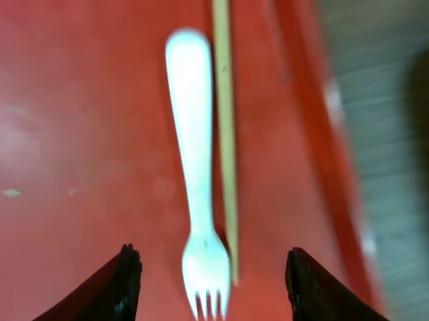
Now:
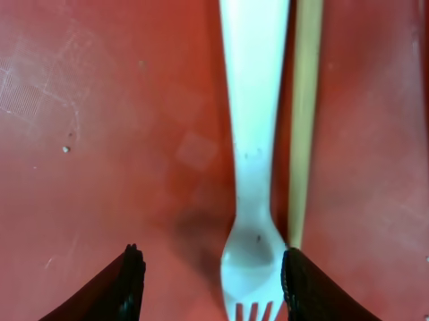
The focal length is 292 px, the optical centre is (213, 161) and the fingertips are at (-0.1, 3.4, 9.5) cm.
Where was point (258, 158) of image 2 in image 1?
[202, 192]
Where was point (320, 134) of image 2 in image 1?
[241, 177]
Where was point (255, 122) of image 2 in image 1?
[196, 169]
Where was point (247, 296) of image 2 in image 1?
[202, 286]
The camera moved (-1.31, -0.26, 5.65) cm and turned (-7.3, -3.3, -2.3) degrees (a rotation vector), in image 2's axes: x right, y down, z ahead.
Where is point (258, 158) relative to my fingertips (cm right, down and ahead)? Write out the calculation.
In image 1: (202, 192)
Lens distortion: small
Corrected for the turn = (202, 192) rotated by (7.3, 3.3, 2.3) degrees = (218, 155)
Shift in x = 218 - 258 = -40 px
Pixels from centre = 218 - 213 = 5 px
Depth = (focal length · move right - pixels from centre · move ahead) / shift = (292 · (-1.31) - 5 · 5.65) / (-40) = (-382.52 - 28.25) / (-40) = -410.77 / (-40) = 10.3 cm
Right of the camera = (x - centre x) · depth / focal length = (258 - 213) · 10.3 / 292 = 1.6 cm
Down from the camera = (y - centre y) · depth / focal length = (158 - 161) · 10.3 / 292 = -0.1 cm
From the fingertips = (right, down, depth) - fingertips = (1.6, -0.1, 10.3) - (-0.1, 3.4, 9.5) = (1.7, -3.5, 0.8) cm
Between the fingers? no
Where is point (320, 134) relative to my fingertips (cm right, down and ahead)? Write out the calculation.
In image 1: (241, 177)
Lens distortion: small
Corrected for the turn = (241, 177) rotated by (7.3, 3.3, 2.3) degrees = (258, 141)
Shift in x = 258 - 320 = -62 px
Pixels from centre = 258 - 213 = 45 px
Depth = (focal length · move right - pixels from centre · move ahead) / shift = (292 · (-1.31) - 45 · 5.65) / (-62) = (-382.52 - 254.25) / (-62) = -636.77 / (-62) = 10.3 cm
Right of the camera = (x - centre x) · depth / focal length = (320 - 213) · 10.3 / 292 = 3.8 cm
Down from the camera = (y - centre y) · depth / focal length = (134 - 161) · 10.3 / 292 = -1.0 cm
From the fingertips = (right, down, depth) - fingertips = (3.8, -1.0, 10.3) - (-0.1, 3.4, 9.5) = (3.9, -4.4, 0.8) cm
Between the fingers? no
